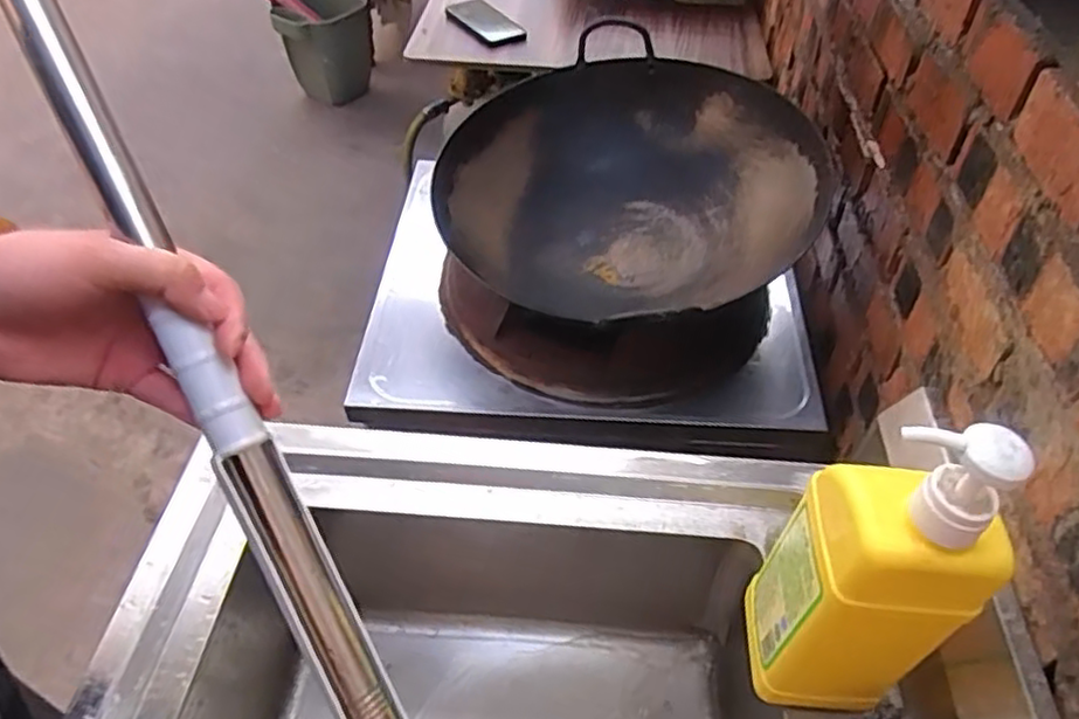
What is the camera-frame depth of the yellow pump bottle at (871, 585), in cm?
44.5
